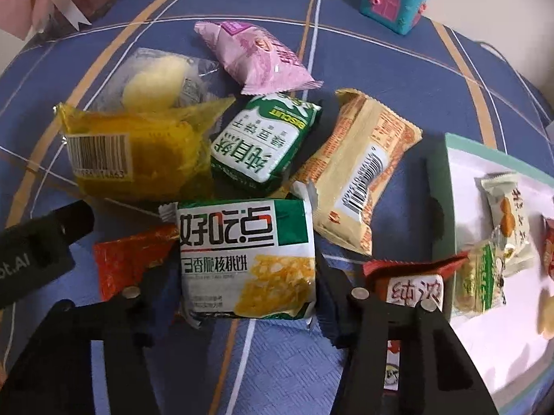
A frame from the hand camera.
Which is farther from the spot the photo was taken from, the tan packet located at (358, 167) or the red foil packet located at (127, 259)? It's the red foil packet.
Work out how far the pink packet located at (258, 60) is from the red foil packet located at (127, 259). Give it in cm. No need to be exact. It comes to 15 centimetres.
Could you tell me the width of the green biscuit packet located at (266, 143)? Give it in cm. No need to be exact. 4 centimetres, roughly.
